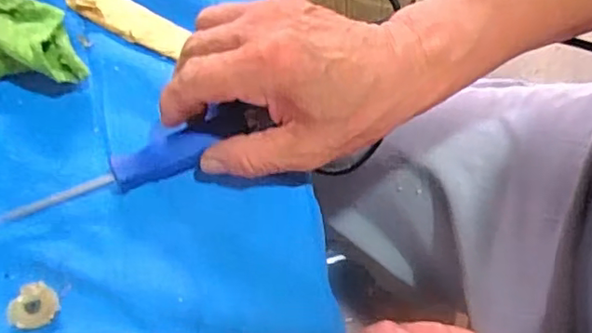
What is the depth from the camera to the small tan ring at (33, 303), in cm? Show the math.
Edge pixels: (7, 308), (60, 308)
Physical size parallel to the image plane: about 2.8 cm
Size in the image = 60 - 7 = 53 px
Focal length: about 590 px
Depth = focal length * physical size / size in the image = 590 * 2.8 / 53 = 31.2 cm
